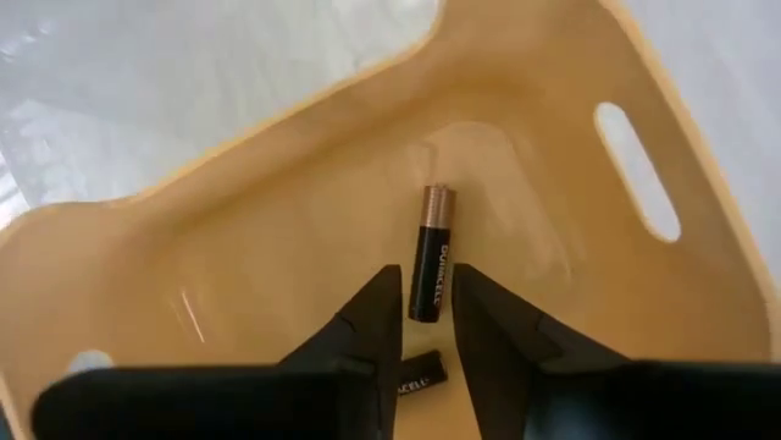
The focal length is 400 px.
> What's the overall length of the dark cylindrical battery @ (430,275)?
43 mm
